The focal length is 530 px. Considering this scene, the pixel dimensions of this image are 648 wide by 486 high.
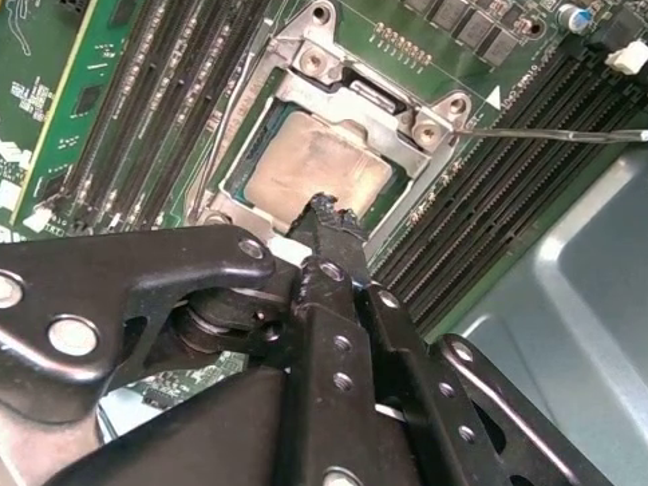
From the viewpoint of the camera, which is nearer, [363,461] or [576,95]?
[363,461]

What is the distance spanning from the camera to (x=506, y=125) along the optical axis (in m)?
0.19

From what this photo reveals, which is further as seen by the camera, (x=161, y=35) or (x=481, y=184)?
(x=481, y=184)

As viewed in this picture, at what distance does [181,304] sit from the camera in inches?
4.10

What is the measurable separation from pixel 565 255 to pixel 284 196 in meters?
0.11

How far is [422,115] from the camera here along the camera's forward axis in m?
0.18

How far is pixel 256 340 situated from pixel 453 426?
0.04 metres

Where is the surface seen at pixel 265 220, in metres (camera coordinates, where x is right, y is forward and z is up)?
(-0.022, 0.200, 0.008)

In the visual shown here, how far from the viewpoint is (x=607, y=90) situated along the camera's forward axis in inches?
7.30

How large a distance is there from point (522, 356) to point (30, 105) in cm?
19.8

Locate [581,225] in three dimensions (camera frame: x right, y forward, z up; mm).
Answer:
(98, 208, 6)

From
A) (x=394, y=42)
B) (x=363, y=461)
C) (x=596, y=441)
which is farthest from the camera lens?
(x=394, y=42)

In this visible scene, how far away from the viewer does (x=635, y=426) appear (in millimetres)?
150

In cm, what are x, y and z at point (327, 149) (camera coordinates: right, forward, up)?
(0.1, 18.6, 3.2)

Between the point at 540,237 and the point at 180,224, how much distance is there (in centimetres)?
14.3

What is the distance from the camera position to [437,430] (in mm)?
82

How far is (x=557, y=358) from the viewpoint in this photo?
7.23 inches

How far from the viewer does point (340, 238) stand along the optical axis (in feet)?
0.49

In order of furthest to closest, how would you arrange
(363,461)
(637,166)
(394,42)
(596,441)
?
(637,166) > (394,42) > (596,441) > (363,461)

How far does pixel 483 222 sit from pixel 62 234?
0.17 m

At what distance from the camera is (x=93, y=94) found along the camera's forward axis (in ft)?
0.54

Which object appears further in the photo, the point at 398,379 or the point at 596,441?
the point at 596,441

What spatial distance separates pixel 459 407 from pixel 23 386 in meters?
0.07
